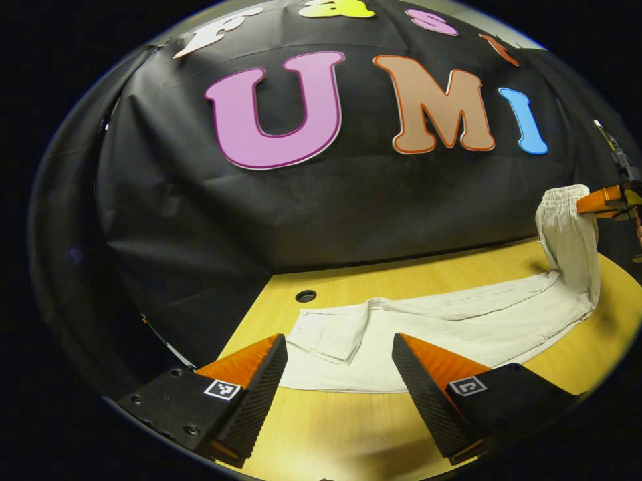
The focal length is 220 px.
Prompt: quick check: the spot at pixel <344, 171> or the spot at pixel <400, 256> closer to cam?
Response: The spot at pixel <344, 171>.

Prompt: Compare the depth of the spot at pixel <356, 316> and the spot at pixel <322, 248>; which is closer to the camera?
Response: The spot at pixel <356, 316>.

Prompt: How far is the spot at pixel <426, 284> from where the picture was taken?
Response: 44 centimeters.

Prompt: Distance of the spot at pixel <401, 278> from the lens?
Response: 49 centimeters.

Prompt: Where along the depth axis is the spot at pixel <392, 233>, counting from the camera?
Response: 50 centimeters.

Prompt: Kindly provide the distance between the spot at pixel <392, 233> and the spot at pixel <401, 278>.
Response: 13 centimeters.

